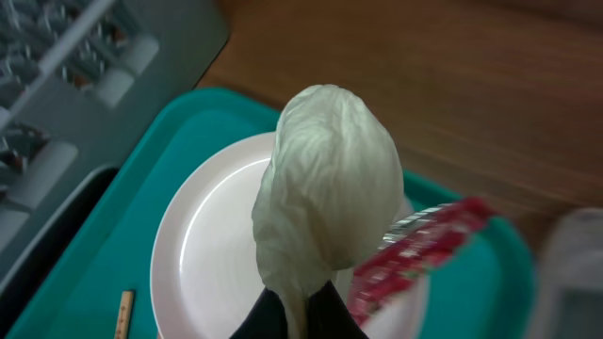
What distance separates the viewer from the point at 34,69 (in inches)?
6.87

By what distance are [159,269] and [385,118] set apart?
0.209 metres

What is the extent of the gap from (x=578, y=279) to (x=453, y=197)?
0.303 ft

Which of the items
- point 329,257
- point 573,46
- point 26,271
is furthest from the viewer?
point 573,46

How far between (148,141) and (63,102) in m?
0.070

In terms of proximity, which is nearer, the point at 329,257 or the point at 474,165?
the point at 329,257

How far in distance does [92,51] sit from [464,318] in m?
0.298

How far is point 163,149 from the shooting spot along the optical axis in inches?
10.31

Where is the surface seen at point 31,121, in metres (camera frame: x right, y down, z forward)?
(-0.160, -0.028, 0.181)

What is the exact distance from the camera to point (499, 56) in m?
0.256

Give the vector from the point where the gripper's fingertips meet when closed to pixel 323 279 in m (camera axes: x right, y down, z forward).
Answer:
(0.007, -0.005, -0.011)

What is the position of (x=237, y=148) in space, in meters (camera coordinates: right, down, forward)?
(-0.047, -0.016, 0.237)

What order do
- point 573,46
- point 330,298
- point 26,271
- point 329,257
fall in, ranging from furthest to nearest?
point 573,46 > point 26,271 > point 329,257 > point 330,298

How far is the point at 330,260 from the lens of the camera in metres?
0.095

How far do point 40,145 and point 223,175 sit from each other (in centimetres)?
11.7

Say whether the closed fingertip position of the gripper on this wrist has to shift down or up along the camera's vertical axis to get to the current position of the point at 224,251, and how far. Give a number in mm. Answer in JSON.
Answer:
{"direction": "down", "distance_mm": 27}

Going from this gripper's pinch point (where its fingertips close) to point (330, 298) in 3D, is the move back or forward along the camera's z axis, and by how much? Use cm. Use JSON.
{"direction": "back", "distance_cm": 2.5}

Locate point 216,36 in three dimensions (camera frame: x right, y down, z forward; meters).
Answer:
(-0.075, -0.121, 0.278)

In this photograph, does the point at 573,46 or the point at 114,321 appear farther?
the point at 573,46

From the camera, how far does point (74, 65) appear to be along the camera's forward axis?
0.613 feet

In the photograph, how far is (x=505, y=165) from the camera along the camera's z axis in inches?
9.05

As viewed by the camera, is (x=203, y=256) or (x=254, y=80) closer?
(x=203, y=256)

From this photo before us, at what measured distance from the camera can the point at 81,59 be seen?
0.620 ft

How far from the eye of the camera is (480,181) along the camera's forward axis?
0.750ft

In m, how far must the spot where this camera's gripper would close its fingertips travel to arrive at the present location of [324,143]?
0.043

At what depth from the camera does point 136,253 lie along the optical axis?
0.239 m

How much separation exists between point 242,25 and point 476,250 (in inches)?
10.92
